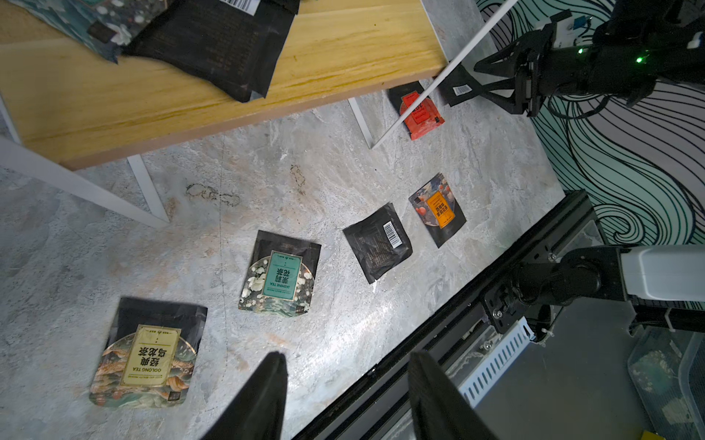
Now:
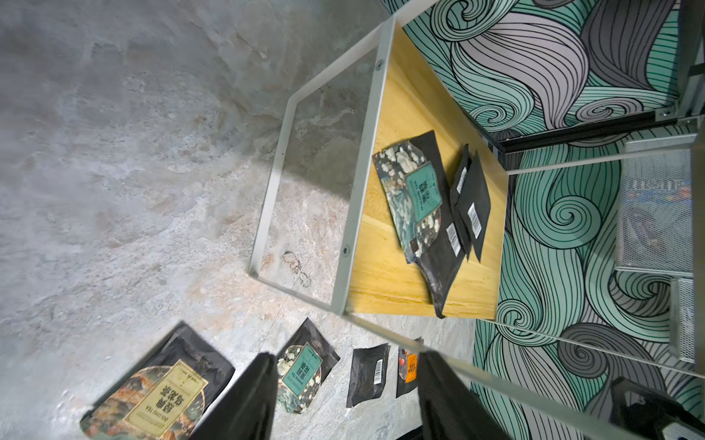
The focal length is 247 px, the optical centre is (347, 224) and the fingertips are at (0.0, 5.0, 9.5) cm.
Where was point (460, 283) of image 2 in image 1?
[311, 50]
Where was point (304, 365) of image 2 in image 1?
[281, 271]
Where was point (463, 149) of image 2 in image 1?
out of view
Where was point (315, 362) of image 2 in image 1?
[294, 262]
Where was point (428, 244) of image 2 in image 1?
[147, 20]
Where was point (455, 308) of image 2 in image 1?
[324, 85]
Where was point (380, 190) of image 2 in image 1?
out of view
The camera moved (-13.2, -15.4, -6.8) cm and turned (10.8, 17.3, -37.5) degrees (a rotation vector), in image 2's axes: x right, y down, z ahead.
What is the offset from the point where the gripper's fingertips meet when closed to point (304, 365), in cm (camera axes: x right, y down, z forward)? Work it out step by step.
Match in image 1: (281, 271)
Lens distortion: small
Without the rotation = (281, 271) rotated by (-10.8, -17.3, 37.5) degrees = (156, 242)
Parallax in x = 156 - 304 = -148 px
Pixels from centre = 156 - 347 = -191 px
Depth = (focal length × move right - pixels from centre × move ahead) / parallax = (247 × (-13.2) - (-191) × (-6.8)) / (-148) = (-3260.4 - 1298.8) / (-148) = -4559.2 / (-148) = 30.8 cm
Right of the camera ≈ -5.4 cm
Down from the camera ≈ 16.5 cm
Offset = (right, down, depth) - fingertips = (-5.4, 16.5, 30.8) - (0.0, 5.0, 9.5) = (-5.4, 11.5, 21.3) cm
Between the fingers? no
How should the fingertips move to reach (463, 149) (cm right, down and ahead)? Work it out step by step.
Match in image 1: out of view, so can't triangulate
Depth ≈ 26.2 cm
Right of the camera ≈ 12.3 cm
Down from the camera ≈ -7.5 cm
Offset = (right, down, depth) - fingertips = (12.3, -7.5, 26.2) - (0.0, 5.0, 9.5) = (12.3, -12.5, 16.7) cm
Between the fingers? no
